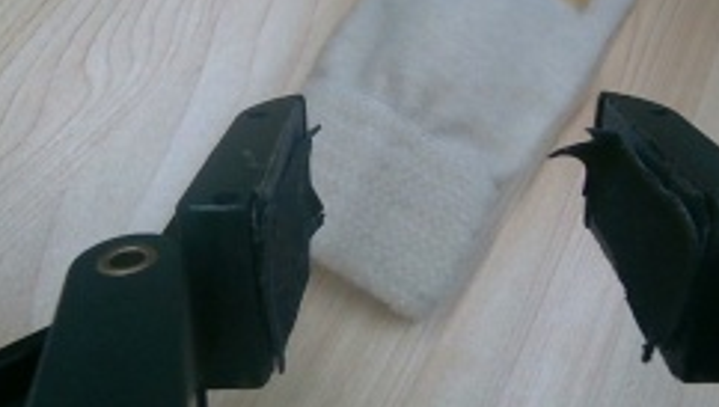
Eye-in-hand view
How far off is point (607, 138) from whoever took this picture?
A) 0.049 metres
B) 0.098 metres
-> B)
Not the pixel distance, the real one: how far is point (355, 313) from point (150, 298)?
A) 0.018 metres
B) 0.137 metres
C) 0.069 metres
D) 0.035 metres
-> B)
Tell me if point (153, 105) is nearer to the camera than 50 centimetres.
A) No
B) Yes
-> B)
